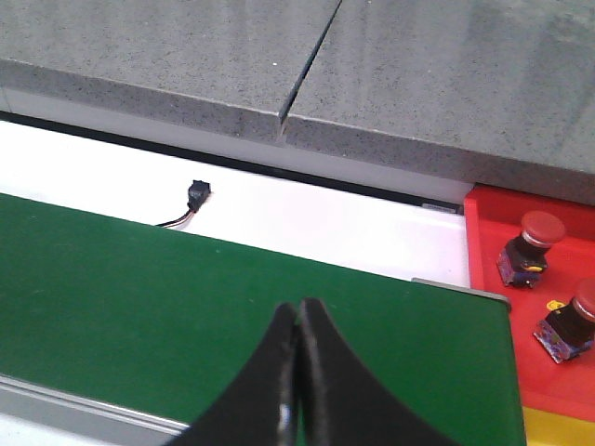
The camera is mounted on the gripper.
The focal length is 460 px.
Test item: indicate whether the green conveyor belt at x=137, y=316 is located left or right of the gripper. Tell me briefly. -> Going by the photo, left.
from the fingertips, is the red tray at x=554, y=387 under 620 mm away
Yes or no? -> Yes
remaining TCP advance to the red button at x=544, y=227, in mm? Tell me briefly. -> It's 287 mm.
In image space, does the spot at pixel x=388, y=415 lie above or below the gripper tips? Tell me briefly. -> In the image, the spot at pixel x=388, y=415 is below the gripper tips.
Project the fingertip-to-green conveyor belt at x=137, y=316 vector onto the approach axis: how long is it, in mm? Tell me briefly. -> 184 mm from the fingertips.
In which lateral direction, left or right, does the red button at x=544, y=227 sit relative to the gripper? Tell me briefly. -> That's right.
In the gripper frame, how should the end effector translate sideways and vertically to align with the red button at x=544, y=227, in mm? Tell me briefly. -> Shift 219 mm to the right and 87 mm down.
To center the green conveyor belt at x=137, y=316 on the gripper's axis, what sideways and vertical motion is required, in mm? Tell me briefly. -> You'd move 117 mm to the left and 114 mm down.
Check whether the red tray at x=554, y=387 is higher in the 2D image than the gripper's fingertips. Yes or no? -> No.
